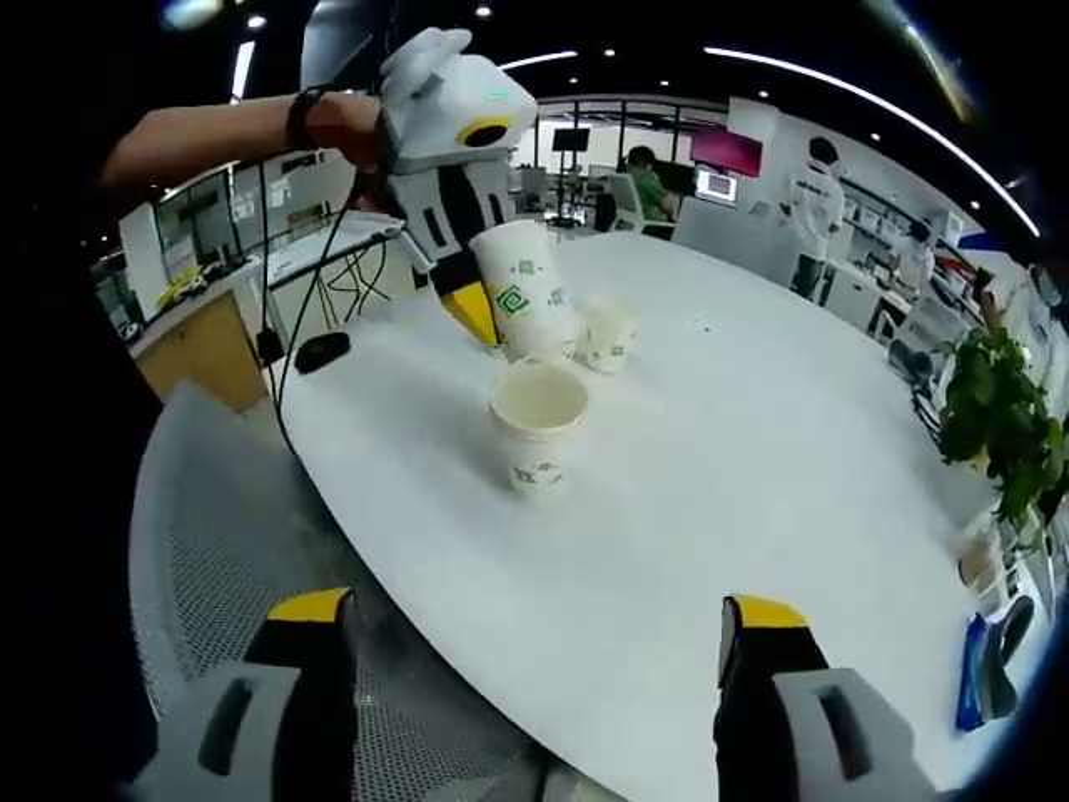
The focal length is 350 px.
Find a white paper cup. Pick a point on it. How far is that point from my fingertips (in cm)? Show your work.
Where the fingertips would meet: at (566, 567), depth: about 12.8 cm
White paper cup: at (607, 341), depth: about 40.6 cm
Forward = object depth - fingertip depth = 40.6 - 12.8 = 27.8 cm
Right of the fingertips: about 7.2 cm
Down from the fingertips: about -15.4 cm
Total distance = sqrt(forward^2 + right^2 + down^2) = sqrt(27.8^2 + 7.2^2 + (-15.4)^2) = 32.6 cm
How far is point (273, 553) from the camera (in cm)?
22.2
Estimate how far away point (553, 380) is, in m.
0.270
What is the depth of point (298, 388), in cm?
42.4
